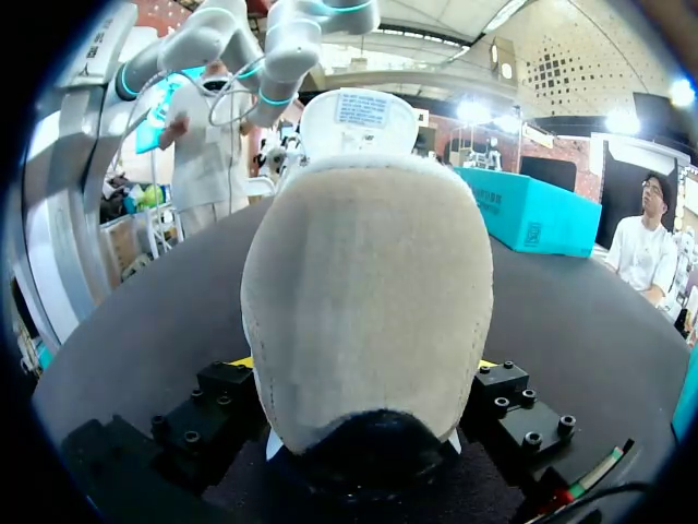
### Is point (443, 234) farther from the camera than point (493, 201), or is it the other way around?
Point (493, 201) is the more distant one.

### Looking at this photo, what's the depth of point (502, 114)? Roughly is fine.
Approximately 426 centimetres.

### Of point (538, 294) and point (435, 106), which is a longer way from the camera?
Point (435, 106) is further away.

